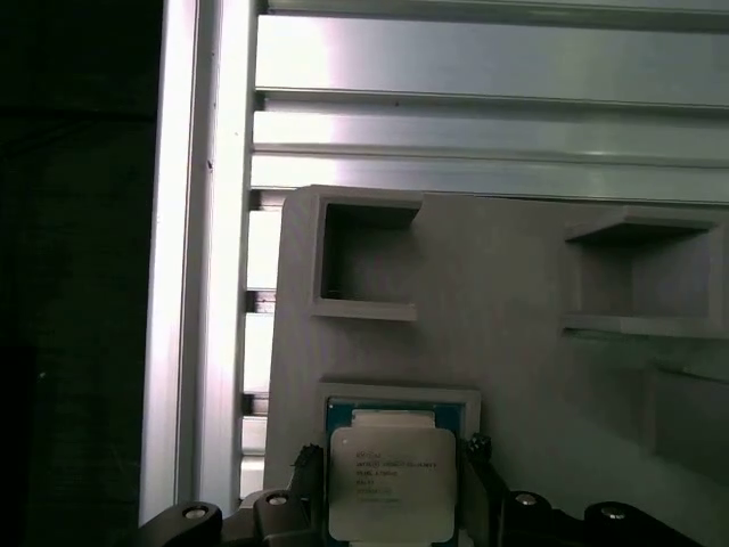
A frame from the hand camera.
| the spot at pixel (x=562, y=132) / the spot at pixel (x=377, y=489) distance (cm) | 15.3 |
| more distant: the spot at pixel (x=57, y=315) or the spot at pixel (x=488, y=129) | spot at pixel (x=57, y=315) |
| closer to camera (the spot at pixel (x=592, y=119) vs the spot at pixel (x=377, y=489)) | spot at pixel (x=377, y=489) |
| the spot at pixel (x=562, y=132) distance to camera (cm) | 18.1 |
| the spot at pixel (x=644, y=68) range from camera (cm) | 18.1 |
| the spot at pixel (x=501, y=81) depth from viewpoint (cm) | 18.0 |
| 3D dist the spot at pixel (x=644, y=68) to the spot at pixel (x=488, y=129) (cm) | 6.9 |
